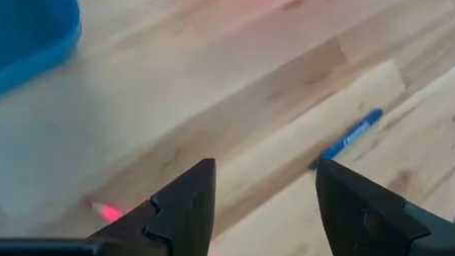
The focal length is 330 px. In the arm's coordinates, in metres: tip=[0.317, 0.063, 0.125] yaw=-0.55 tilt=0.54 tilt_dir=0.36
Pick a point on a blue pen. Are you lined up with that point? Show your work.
Blue pen: at (349, 136)
Going straight down, the gripper lands at: (188, 157)
Gap right in the image: about 0.141 m
Gap up in the image: about 0.017 m
Image right, in the arm's axes = (cos(yaw), sin(yaw)) = (cos(-0.55), sin(-0.55)) = (0.853, -0.523)
Image up, in the arm's axes = (-sin(yaw), cos(yaw)) = (0.523, 0.853)
Move = gap right * image right + gap up * image up = 0.141 * (0.853, -0.523) + 0.017 * (0.523, 0.853) = (0.129, -0.059) m
Target = tip + move = (0.317, 0.063) + (0.129, -0.059) = (0.446, 0.004) m
Distance to move = sqrt(0.129^2 + (-0.059)^2) = 0.142 m
Lined up (within 0.02 m)? 0.142 >= 0.02, so no
